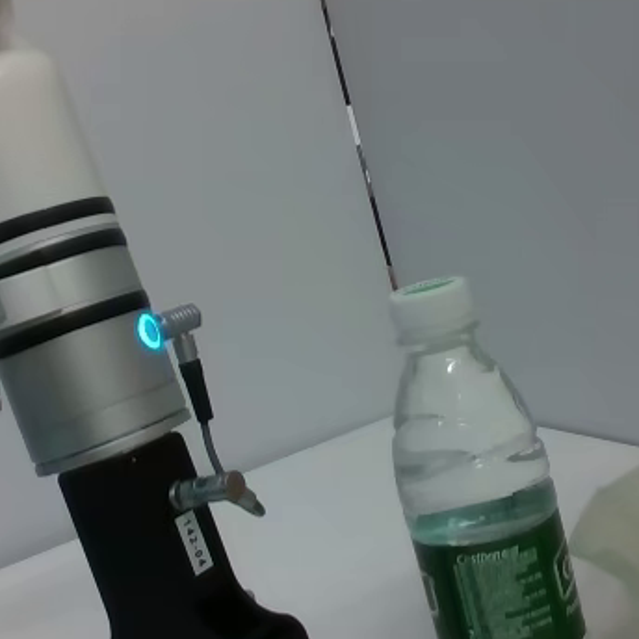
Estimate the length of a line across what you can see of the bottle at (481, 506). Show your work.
Real size: about 5.8 cm
Opposite edges: (408, 524), (554, 489)
Size in pixels = sqrt((554 - 408)^2 + (524 - 489)^2) = 150 px
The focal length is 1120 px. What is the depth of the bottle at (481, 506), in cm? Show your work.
Depth = focal length * real size / size in pixels = 1120 * 5.8 / 150 = 43.3 cm
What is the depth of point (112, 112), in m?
0.846
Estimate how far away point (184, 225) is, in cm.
87.4
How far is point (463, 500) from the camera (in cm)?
42.3
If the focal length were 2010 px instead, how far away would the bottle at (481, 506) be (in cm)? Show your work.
Depth = focal length * real size / size in pixels = 2010 * 5.8 / 150 = 77.7 cm
